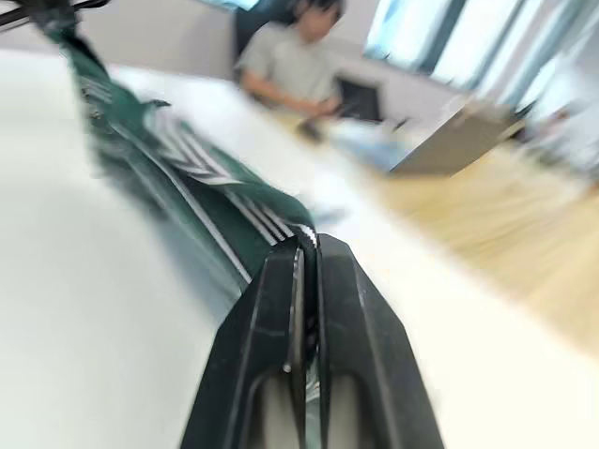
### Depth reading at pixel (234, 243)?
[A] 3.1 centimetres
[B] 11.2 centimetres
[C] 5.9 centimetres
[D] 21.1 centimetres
[B] 11.2 centimetres

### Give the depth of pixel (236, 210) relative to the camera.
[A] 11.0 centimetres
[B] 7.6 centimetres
[A] 11.0 centimetres

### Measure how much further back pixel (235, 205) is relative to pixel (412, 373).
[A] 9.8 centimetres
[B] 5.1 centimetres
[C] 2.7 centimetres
[B] 5.1 centimetres

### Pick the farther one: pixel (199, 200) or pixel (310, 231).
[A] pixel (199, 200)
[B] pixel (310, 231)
[A] pixel (199, 200)

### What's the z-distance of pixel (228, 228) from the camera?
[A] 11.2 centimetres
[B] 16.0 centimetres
[A] 11.2 centimetres

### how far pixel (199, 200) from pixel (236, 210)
2.3 centimetres.

